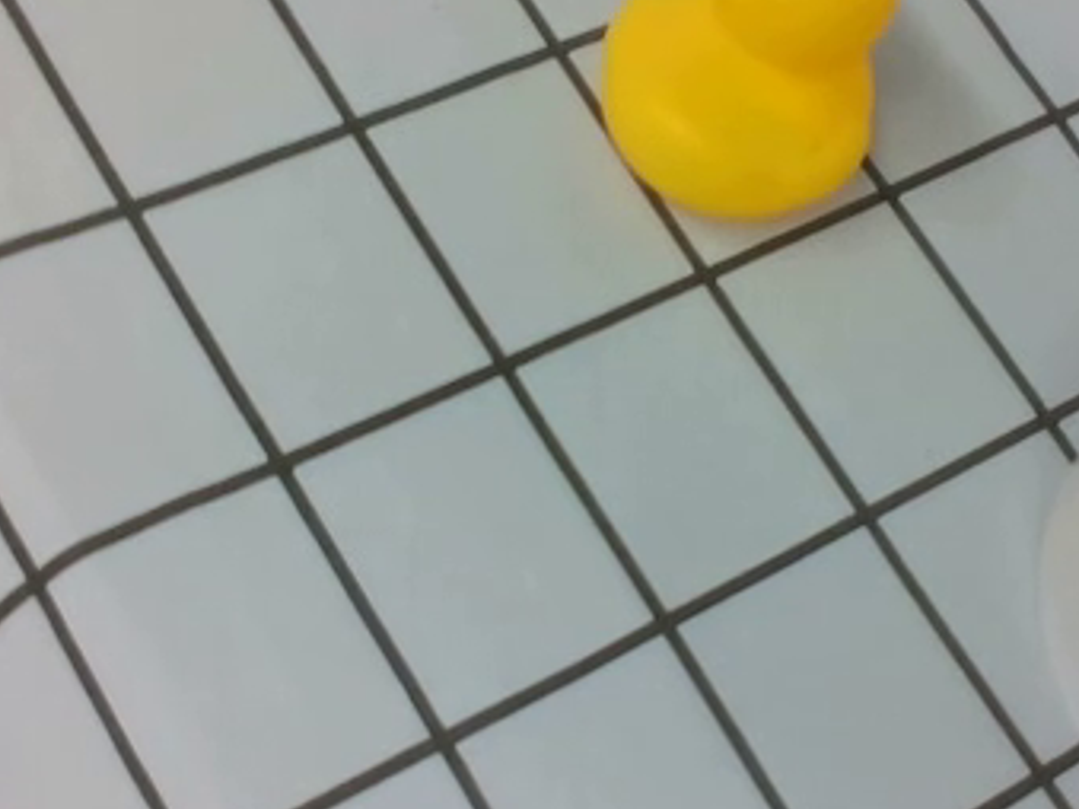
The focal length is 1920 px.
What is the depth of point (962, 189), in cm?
34.7
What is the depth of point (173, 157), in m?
0.31
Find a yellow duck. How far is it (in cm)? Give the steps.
Position in the image: (755, 52)
Opposite edges: (611, 21), (874, 72)
Span in the image = √((874 − 611)² + (72 − 21)²) = 268 px
Actual span ≈ 4.4 cm
Depth = focal length × actual span / span in the image = 1920 × 4.4 / 268 = 31.5 cm
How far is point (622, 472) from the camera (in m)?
0.30
